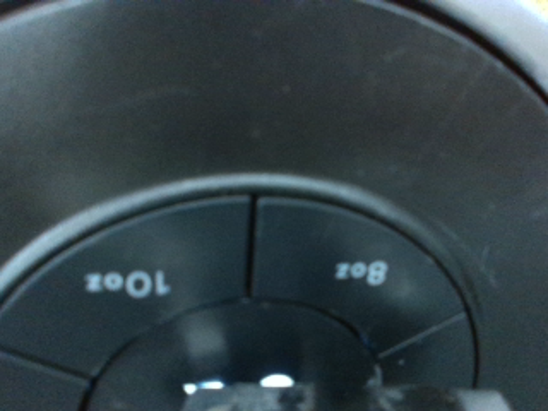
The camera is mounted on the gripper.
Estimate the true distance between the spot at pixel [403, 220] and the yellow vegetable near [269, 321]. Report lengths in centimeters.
I can't find the yellow vegetable in this picture.
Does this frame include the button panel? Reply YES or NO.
YES
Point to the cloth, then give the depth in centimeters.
I can't tell, because I don't see any cloth.
